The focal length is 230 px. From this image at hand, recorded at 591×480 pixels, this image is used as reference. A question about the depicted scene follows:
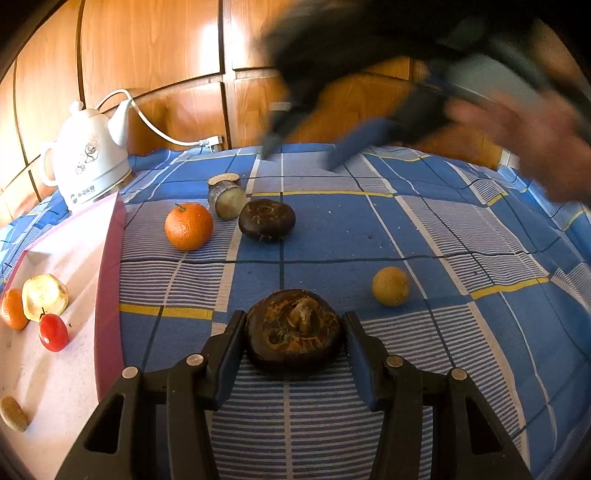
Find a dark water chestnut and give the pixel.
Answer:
(294,331)

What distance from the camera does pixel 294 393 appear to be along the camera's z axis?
0.093 metres

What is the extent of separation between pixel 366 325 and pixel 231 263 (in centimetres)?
10.1

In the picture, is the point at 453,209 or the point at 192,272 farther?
the point at 453,209

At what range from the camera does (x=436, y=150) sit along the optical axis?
43.8 centimetres

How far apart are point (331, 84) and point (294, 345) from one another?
11.7 cm

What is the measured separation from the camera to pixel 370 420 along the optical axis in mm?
80

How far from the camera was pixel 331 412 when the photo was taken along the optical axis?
85mm

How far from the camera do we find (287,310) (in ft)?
0.327

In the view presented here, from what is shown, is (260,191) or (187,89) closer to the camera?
(260,191)

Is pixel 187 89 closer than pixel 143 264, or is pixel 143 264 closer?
pixel 143 264

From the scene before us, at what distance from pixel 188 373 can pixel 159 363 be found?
0.055m

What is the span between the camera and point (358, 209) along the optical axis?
0.221 m

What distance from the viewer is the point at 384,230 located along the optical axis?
195mm

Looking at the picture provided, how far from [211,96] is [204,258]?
381 millimetres

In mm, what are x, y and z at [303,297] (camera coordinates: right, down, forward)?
(4, 19, 105)

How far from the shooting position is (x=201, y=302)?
0.133 meters

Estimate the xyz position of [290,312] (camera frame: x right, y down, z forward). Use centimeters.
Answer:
(-0.2, 2.4, 9.8)
